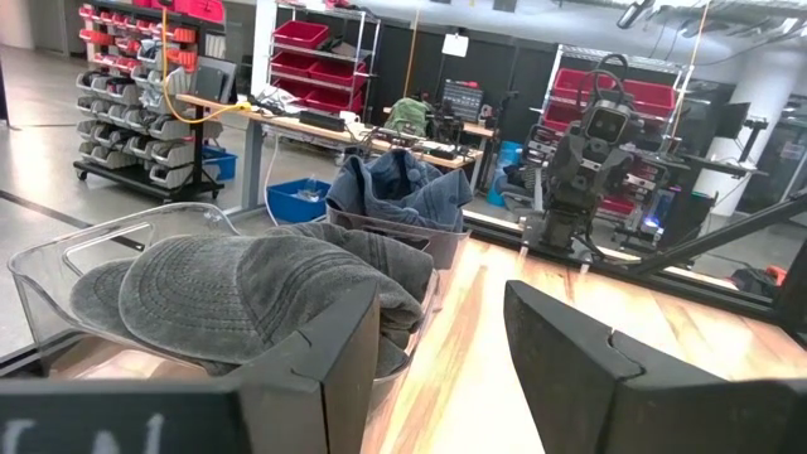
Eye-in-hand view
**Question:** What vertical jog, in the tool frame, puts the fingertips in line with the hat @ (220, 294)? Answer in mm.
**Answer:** down by 57

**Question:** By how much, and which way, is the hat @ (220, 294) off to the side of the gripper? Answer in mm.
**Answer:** left by 116

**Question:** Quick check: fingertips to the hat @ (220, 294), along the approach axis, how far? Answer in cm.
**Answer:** 10.7

